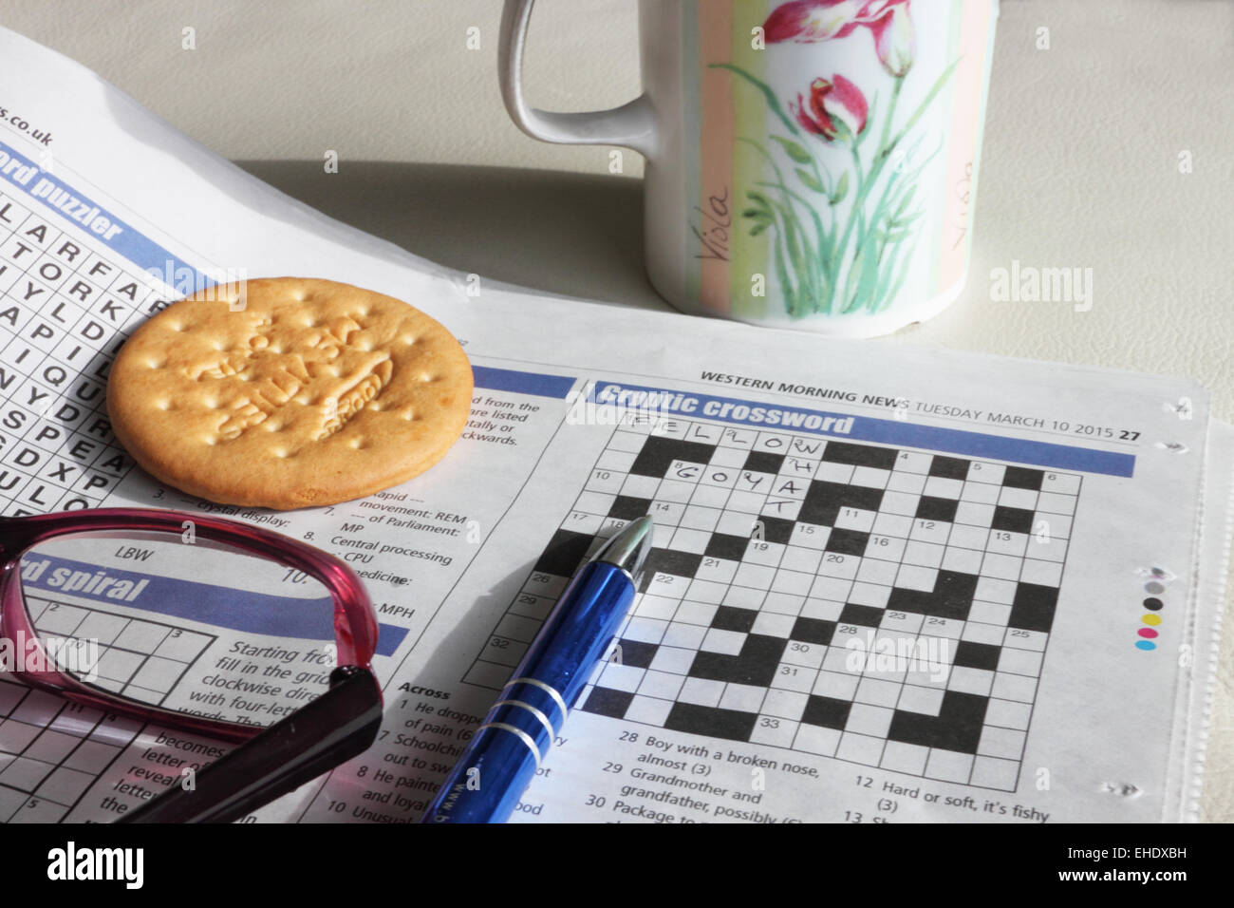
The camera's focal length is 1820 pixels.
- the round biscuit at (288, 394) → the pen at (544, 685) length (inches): 4.1
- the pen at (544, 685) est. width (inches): 0.4
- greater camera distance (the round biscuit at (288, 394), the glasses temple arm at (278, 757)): round biscuit
